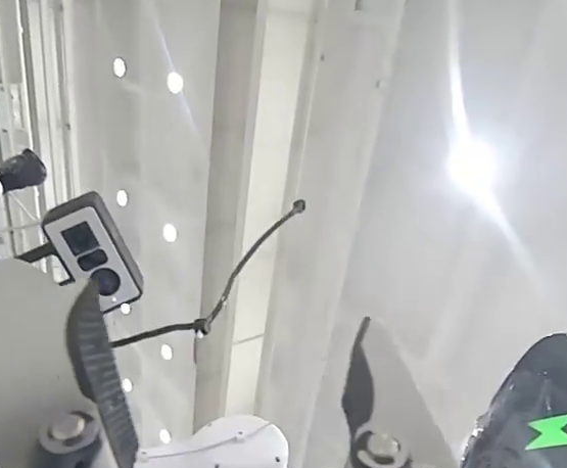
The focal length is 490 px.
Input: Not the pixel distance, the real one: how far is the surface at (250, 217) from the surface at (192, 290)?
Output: I get 1450 mm.
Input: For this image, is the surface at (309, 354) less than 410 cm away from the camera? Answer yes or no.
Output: no
